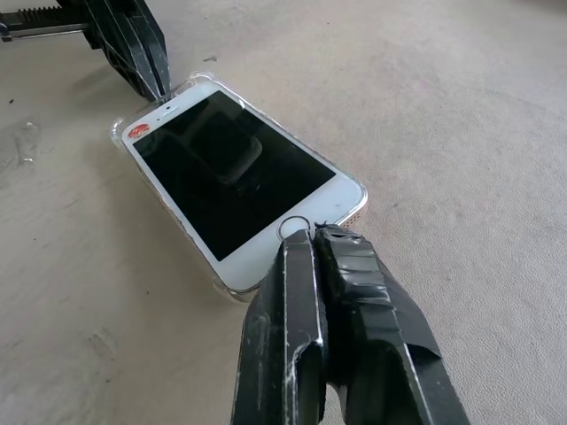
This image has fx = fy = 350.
Can you tell how far the phone near x=282, y=205 is from the camera? No need to be exact. Say it as you would aloud.

thirteen centimetres

Could you estimate how far the surface at x=62, y=264 is from the camera? No need to be exact. Say it as you would aloud.

fifteen centimetres

How far is the surface at x=164, y=47 away from the phone near x=282, y=205? No need to be exact. Say it as you would aloud.

fourteen centimetres

Am I right that the surface at x=311, y=111 is closer to the camera than the surface at x=445, y=236, or not?

no

closer one? the surface at x=400, y=193 / the surface at x=164, y=47

the surface at x=400, y=193

